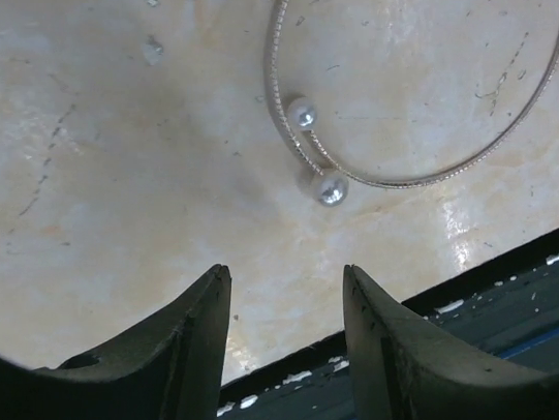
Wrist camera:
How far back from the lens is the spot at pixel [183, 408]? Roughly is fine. about 3 in
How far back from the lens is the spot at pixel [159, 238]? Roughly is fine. about 7 in
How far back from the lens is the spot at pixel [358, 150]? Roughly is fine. about 7 in
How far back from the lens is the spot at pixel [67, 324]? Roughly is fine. about 8 in
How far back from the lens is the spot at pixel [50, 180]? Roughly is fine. about 6 in
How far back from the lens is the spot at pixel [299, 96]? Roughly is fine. about 6 in
